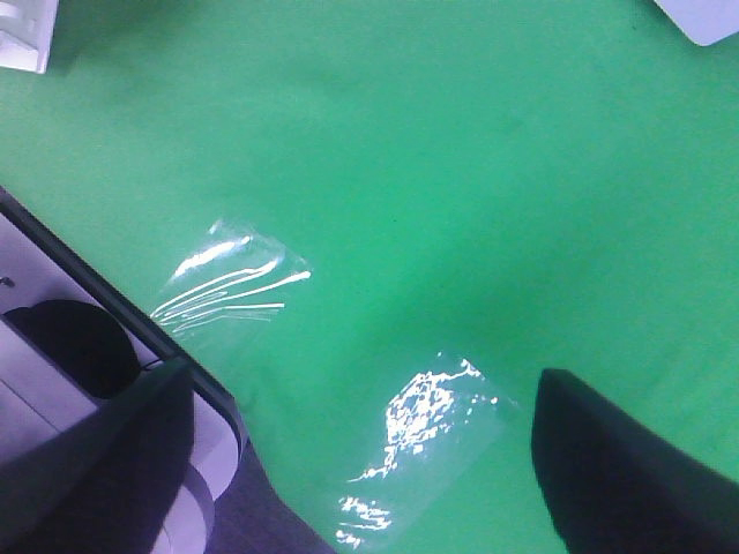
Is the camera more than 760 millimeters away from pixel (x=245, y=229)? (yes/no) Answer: no
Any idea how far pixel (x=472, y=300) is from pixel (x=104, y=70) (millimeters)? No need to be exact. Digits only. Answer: 235
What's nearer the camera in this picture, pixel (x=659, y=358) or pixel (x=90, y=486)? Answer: pixel (x=90, y=486)
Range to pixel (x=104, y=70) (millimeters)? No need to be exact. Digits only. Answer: 313
